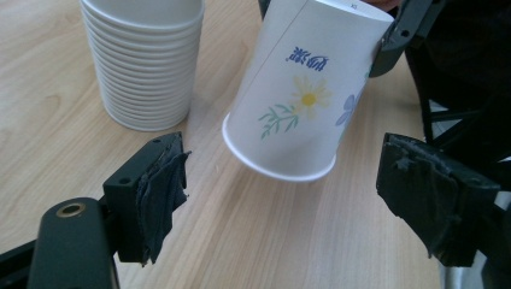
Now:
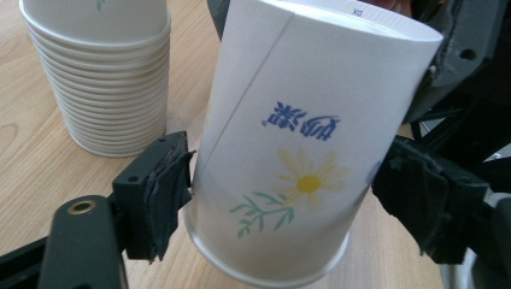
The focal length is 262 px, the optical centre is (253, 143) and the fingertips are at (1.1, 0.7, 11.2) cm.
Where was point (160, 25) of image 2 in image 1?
[196, 12]
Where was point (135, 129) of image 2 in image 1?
[165, 106]
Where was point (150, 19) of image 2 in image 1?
[188, 7]
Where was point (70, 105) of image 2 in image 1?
[110, 80]
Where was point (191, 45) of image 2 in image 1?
[214, 31]
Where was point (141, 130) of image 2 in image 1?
[170, 107]
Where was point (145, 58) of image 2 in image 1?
[180, 40]
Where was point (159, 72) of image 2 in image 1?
[191, 54]
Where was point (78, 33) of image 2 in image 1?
[126, 14]
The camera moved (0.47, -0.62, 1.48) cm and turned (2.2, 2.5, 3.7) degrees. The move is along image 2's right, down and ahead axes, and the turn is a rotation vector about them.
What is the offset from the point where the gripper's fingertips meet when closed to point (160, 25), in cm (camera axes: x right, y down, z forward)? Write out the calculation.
In image 1: (196, 12)
Lens distortion: small
With the camera's turn undone = (196, 12) rotated by (-2.2, -2.5, -3.7) degrees = (177, 27)
Parallax in x = 177 - 160 = 17 px
Pixels from centre = 177 - 253 = -76 px
Depth = (focal length * move right - pixels from centre * move ahead) / parallax = (262 * 0.47 - (-76) * 1.48) / 17 = (123.14 - (-112.48)) / 17 = 235.62 / 17 = 13.9 cm
Right of the camera = (x - centre x) * depth / focal length = (160 - 253) * 13.9 / 262 = -4.9 cm
Down from the camera = (y - centre y) * depth / focal length = (25 - 143) * 13.9 / 262 = -6.3 cm
From the fingertips = (right, down, depth) - fingertips = (-4.9, -6.3, 13.9) - (1.1, 0.7, 11.2) = (-6.0, -7.0, 2.7) cm
Is that point where the fingertips would close? no
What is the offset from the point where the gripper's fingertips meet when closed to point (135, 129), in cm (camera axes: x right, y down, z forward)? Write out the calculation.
In image 1: (165, 106)
Lens distortion: small
With the camera's turn undone = (165, 106) rotated by (-2.2, -2.5, -3.7) degrees = (151, 122)
Parallax in x = 151 - 135 = 16 px
Pixels from centre = 151 - 253 = -102 px
Depth = (focal length * move right - pixels from centre * move ahead) / parallax = (262 * 0.47 - (-102) * 1.48) / 16 = (123.14 - (-150.96)) / 16 = 274.1 / 16 = 17.1 cm
Right of the camera = (x - centre x) * depth / focal length = (135 - 253) * 17.1 / 262 = -7.7 cm
Down from the camera = (y - centre y) * depth / focal length = (129 - 143) * 17.1 / 262 = -0.9 cm
From the fingertips = (right, down, depth) - fingertips = (-7.7, -0.9, 17.1) - (1.1, 0.7, 11.2) = (-8.8, -1.6, 5.9) cm
Is that point where the fingertips would close? no
